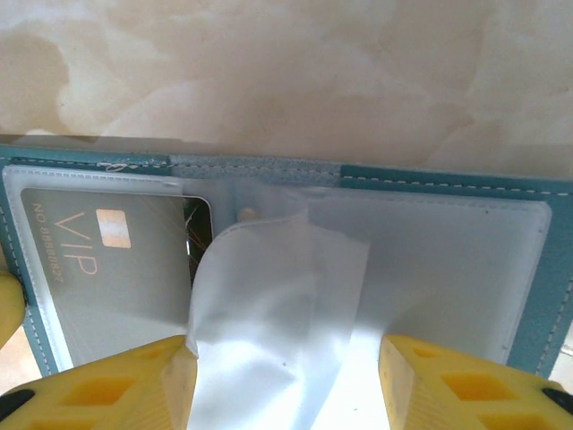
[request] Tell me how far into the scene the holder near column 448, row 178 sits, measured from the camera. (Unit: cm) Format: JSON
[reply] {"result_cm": 8.3}
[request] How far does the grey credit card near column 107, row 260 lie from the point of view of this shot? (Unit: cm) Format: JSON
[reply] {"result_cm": 9.7}
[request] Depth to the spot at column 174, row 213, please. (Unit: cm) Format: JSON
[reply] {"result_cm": 8.9}
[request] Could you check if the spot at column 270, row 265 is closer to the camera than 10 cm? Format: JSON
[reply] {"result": true}
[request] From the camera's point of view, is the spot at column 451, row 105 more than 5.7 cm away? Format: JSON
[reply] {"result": true}
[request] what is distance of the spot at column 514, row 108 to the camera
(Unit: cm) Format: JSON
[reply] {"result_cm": 7.7}
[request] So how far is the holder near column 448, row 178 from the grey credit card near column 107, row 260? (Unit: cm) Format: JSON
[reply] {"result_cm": 9.1}
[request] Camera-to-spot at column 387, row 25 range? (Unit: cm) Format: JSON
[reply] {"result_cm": 7.4}
